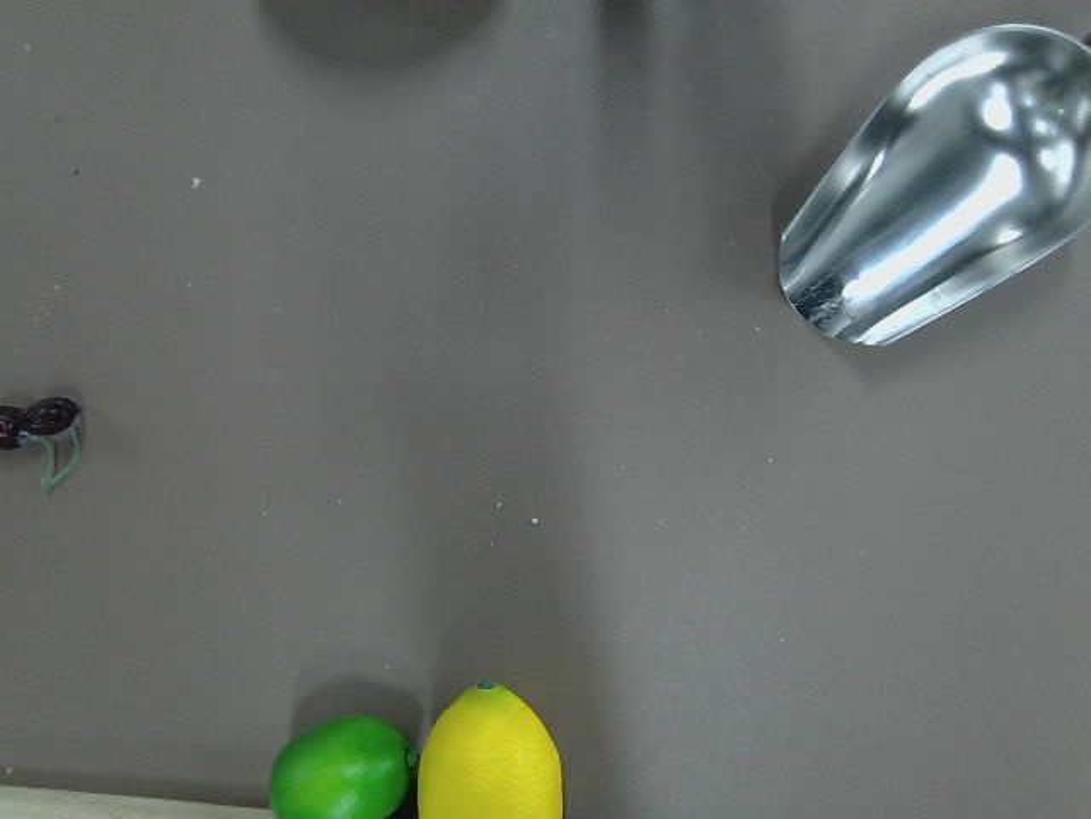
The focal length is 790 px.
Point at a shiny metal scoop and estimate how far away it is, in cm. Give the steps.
Pixel: (964, 180)
Opposite edges: (891, 94), (1001, 279)
Apparent size = √((1001 - 891)² + (279 - 94)²) = 215 px
Real size ≈ 9.4 cm
Depth = focal length · real size / apparent size = 790 · 9.4 / 215 = 34.5 cm
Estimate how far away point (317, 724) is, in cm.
40.8
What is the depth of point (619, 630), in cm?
38.8
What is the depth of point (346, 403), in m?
0.40
